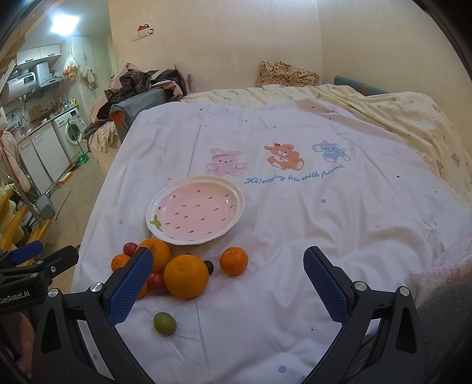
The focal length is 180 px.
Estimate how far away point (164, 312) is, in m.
0.205
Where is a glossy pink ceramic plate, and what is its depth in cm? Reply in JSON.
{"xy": [236, 196], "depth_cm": 37.2}
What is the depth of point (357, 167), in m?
0.402
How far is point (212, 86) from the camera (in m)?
1.504
